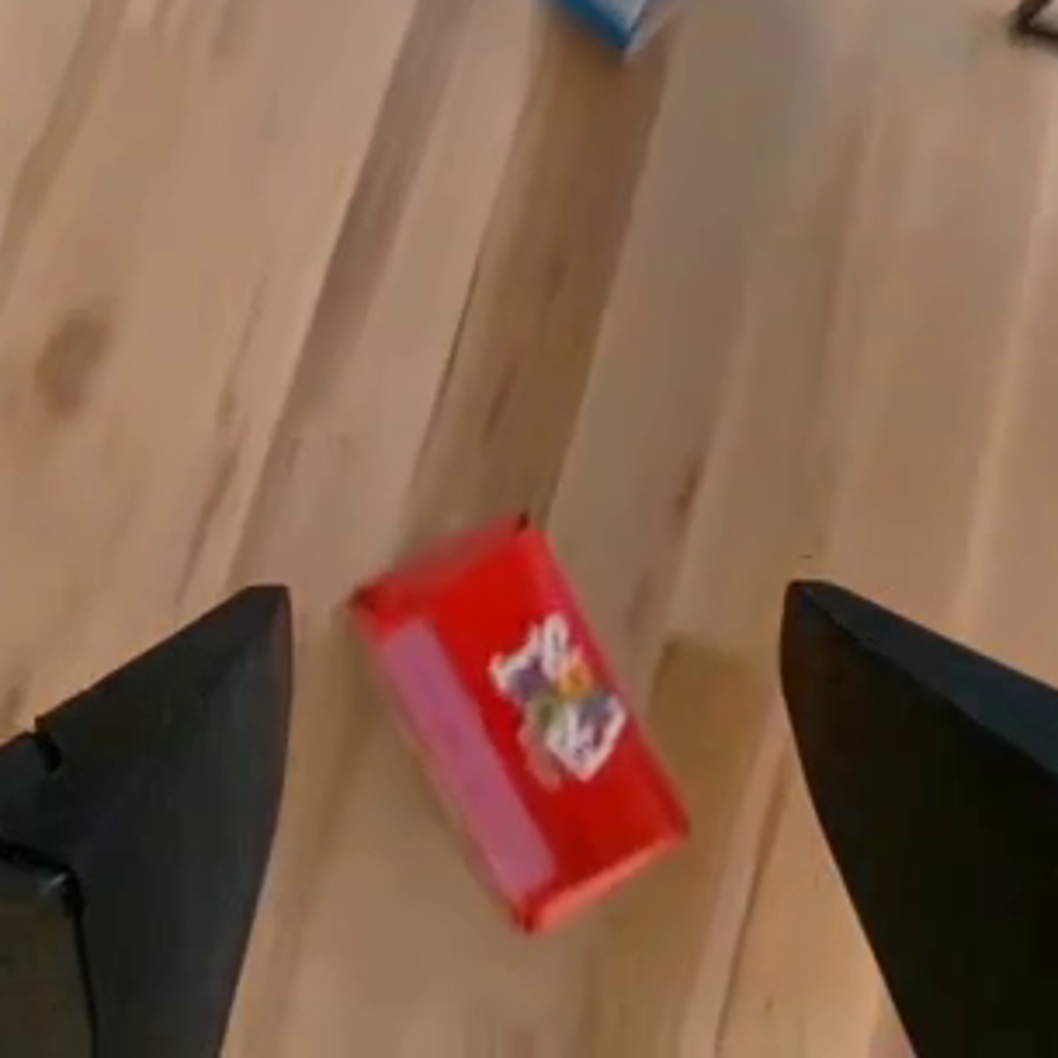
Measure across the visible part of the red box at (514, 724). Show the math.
True size: about 3.9 cm
Opposite edges: (430, 769), (609, 676)
Apparent size = sqrt((609 - 430)^2 + (769 - 676)^2) = 202 px
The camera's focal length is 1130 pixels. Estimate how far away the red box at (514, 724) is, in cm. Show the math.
Depth = focal length * true size / apparent size = 1130 * 3.9 / 202 = 21.8 cm
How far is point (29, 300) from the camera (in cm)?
34.2
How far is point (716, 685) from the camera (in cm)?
34.6
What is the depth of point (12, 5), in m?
0.36
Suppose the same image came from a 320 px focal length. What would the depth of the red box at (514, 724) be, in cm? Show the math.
Depth = focal length * true size / apparent size = 320 * 3.9 / 202 = 6.2 cm
